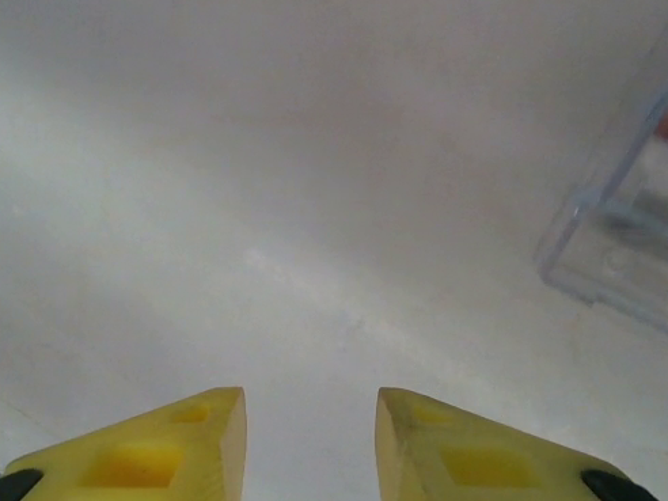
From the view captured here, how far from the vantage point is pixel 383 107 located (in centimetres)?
16.3

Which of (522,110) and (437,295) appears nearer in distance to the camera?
(522,110)

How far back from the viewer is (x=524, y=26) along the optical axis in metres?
0.143

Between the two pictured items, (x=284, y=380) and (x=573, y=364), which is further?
(x=284, y=380)

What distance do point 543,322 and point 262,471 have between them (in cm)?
12.9

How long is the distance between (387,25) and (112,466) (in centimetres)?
13.6

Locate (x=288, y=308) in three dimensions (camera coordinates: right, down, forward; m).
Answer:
(-0.017, 0.021, 0.196)

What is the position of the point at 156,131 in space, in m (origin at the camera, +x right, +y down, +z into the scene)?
(-0.068, -0.045, 0.197)

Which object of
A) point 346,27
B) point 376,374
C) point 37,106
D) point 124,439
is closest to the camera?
point 124,439

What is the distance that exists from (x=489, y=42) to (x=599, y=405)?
110 mm

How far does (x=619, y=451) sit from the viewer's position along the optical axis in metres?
0.164

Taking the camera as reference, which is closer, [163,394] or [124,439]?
[124,439]

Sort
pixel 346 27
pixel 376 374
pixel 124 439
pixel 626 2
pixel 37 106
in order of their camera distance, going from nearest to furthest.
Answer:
pixel 124 439 < pixel 626 2 < pixel 346 27 < pixel 376 374 < pixel 37 106

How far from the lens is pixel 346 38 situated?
0.162 meters

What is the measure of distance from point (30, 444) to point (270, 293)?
7.43 inches

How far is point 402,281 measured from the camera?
0.577 ft

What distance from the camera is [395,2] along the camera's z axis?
15.3 centimetres

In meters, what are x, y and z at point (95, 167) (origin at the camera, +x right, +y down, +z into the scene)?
(-0.099, -0.034, 0.214)

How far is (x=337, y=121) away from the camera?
0.170 meters

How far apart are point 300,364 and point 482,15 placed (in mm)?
131

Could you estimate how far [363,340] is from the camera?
0.614 ft

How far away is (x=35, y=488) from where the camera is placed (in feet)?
0.198

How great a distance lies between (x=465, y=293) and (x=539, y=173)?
0.043 meters
